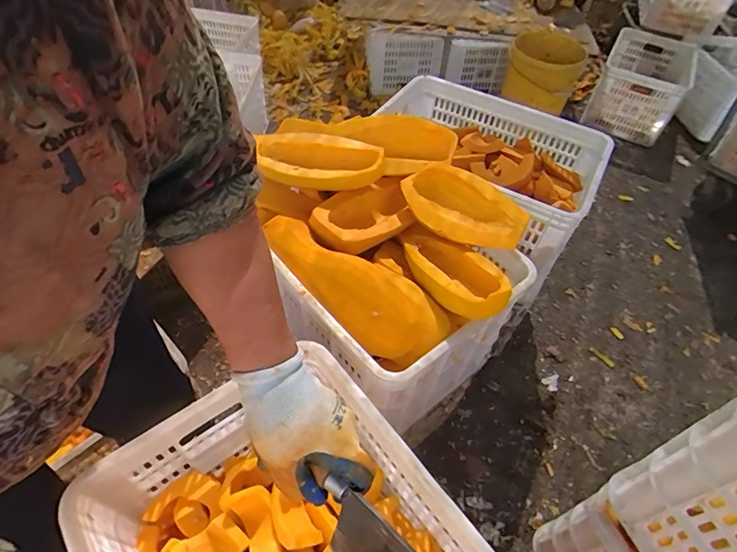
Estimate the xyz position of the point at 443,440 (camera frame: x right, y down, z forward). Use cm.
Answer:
(18.9, 41.8, 111.5)

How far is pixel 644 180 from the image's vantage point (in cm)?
176.8

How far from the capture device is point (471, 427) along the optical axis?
3.770 ft

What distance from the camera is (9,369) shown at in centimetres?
21.9

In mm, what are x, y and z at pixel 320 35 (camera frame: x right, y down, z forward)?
(-244, -1231, 2245)

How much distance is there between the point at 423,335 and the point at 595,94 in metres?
1.813

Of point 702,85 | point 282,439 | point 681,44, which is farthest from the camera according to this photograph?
point 681,44

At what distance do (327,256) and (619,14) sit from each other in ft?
6.789

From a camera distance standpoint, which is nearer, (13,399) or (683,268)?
(13,399)

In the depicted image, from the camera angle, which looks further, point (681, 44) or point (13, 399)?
point (681, 44)

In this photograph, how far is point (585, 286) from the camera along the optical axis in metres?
1.452

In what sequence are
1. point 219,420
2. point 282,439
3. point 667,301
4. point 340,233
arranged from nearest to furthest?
point 282,439 < point 219,420 < point 340,233 < point 667,301

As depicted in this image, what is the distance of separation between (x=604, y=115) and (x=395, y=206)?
1548mm

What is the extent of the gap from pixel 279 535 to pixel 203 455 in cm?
16.5

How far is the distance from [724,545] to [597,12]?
7.846ft

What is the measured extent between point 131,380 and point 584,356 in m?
1.173

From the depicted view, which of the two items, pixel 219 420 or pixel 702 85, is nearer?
pixel 219 420

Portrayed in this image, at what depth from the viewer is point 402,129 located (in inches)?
33.22

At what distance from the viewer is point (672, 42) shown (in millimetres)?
1792

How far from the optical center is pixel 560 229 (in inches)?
34.11

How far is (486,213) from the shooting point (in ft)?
2.549

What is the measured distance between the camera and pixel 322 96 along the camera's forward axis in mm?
2061

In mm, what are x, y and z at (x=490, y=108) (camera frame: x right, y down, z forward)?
(305, -419, 1099)
